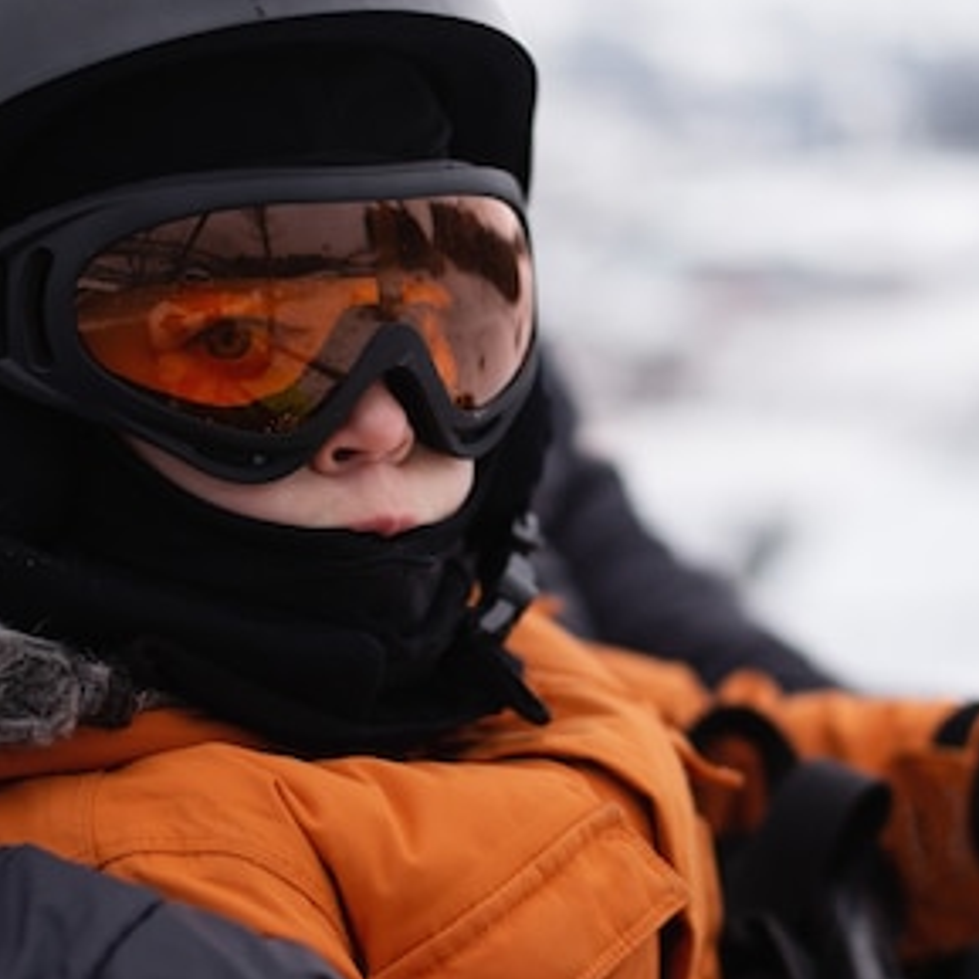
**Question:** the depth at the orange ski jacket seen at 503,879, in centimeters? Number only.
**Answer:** 92.1

